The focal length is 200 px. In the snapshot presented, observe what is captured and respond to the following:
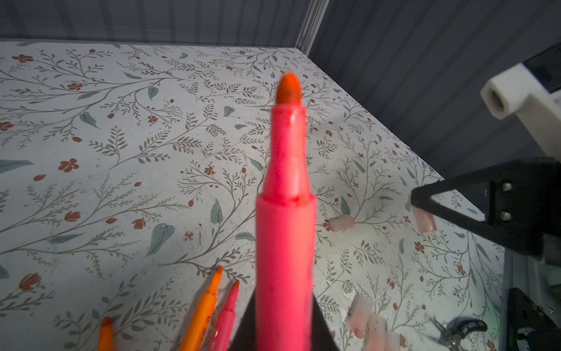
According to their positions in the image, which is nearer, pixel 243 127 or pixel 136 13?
pixel 243 127

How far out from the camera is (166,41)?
1.459 feet

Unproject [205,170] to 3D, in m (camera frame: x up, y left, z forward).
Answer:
(0.006, 0.101, 0.269)

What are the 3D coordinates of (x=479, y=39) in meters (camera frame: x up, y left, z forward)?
(0.263, -0.411, 0.410)

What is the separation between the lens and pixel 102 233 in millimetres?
191

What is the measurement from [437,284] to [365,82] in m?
0.514

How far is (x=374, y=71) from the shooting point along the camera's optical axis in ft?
1.868

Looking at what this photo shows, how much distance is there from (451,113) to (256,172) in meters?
0.502

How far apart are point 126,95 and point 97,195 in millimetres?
164

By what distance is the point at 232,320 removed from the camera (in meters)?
0.177

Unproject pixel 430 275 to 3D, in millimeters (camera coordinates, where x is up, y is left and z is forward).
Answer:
(-138, -222, 294)

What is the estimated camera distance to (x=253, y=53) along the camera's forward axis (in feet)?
1.706

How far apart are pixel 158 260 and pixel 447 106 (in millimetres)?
638

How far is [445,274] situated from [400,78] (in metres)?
0.452

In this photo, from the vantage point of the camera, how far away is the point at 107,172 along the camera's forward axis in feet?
0.739

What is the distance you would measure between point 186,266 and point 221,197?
8.4 centimetres

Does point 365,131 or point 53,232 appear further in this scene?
point 365,131

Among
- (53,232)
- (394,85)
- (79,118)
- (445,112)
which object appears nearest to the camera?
(53,232)

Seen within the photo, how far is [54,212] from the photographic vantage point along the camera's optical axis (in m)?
0.188

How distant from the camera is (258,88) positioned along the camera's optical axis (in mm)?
432

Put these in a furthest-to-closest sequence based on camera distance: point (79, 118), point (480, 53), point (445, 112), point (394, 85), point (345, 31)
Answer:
point (345, 31), point (394, 85), point (445, 112), point (480, 53), point (79, 118)

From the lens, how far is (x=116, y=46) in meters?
0.354

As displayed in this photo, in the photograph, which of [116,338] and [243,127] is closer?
[116,338]
